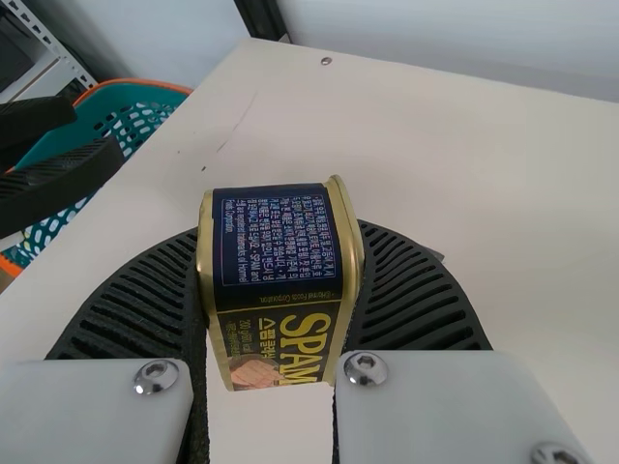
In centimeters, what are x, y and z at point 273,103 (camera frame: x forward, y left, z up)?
(49.2, 4.8, 16.5)

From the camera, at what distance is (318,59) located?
511mm

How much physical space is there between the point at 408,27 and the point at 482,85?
0.126 m

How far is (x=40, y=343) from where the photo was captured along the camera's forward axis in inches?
15.88

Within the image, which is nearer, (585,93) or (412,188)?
(412,188)

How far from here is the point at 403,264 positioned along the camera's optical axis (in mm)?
101

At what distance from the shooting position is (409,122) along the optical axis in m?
0.405

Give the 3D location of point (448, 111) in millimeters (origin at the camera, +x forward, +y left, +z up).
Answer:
(397, -145, 126)

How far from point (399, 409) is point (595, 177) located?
346 mm

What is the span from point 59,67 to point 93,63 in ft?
0.881

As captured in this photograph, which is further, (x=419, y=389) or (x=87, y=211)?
(x=87, y=211)

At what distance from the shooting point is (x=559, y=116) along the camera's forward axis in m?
0.352

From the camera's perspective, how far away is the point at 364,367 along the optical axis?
0.063m

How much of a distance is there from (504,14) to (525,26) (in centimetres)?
2.4

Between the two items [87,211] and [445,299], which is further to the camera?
[87,211]

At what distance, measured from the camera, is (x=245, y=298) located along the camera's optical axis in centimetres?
10.4

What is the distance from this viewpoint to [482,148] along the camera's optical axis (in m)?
0.360

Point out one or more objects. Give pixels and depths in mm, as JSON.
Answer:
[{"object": "can", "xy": [276, 243], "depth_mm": 109}]
